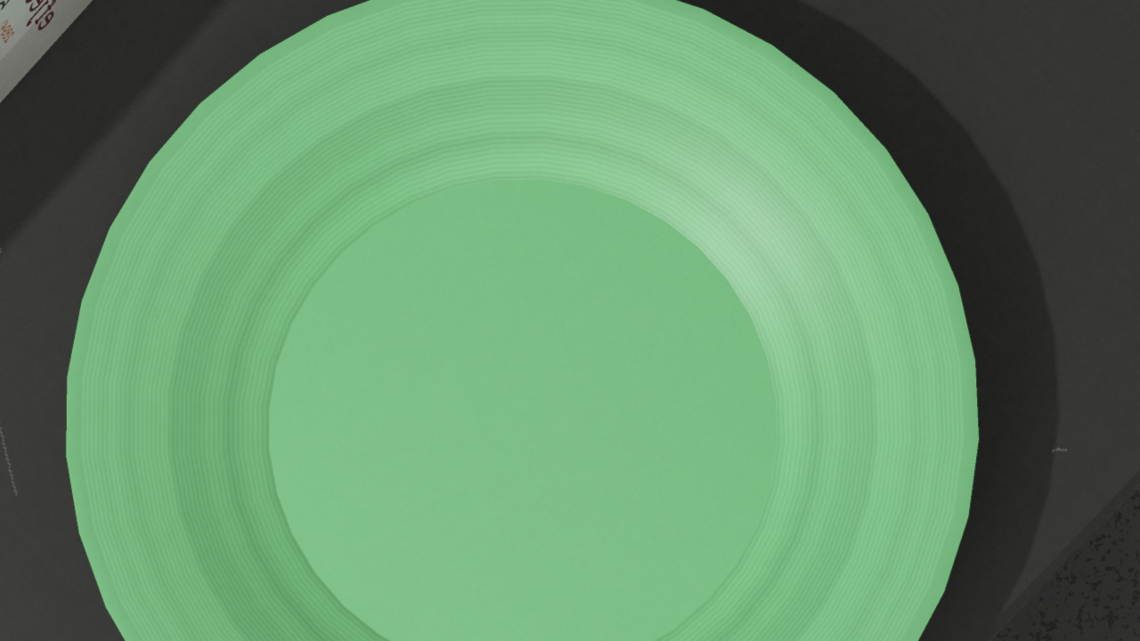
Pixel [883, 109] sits 80.5 cm from the camera.
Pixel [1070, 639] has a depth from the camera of 153.4 cm.
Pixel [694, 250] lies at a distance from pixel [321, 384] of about 8.6 cm.
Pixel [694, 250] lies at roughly 79.4 cm from the camera.
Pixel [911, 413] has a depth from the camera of 77.3 cm.
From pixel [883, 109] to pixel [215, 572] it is 17.9 cm.
